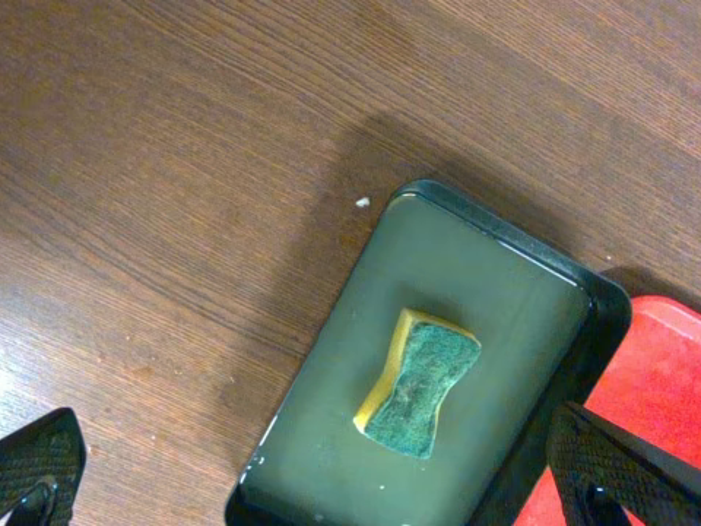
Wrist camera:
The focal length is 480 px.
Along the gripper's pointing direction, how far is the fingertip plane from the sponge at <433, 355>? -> 19.2cm.
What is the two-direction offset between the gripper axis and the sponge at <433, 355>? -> Right: 7.7cm, then down: 12.7cm.
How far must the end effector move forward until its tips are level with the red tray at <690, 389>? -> 21.9cm.
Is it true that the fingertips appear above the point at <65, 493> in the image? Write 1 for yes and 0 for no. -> 1.
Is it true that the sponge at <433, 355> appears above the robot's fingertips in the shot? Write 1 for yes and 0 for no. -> 1.
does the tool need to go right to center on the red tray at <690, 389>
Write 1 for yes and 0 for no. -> 1
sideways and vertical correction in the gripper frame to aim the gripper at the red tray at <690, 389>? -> Right: 29.2cm, then down: 18.0cm.
